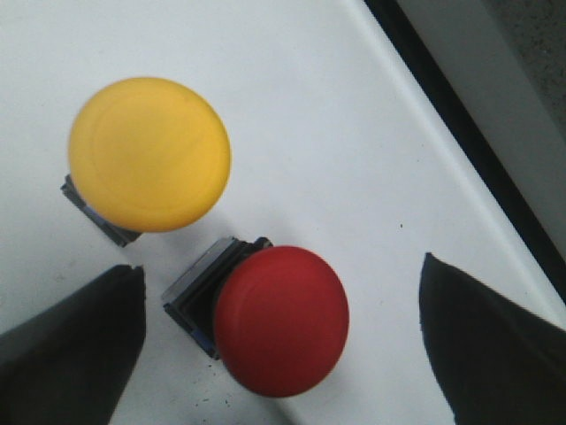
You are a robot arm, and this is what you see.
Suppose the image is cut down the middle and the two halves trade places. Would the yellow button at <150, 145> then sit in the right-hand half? yes
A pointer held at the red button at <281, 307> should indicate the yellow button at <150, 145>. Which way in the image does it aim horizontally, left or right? left
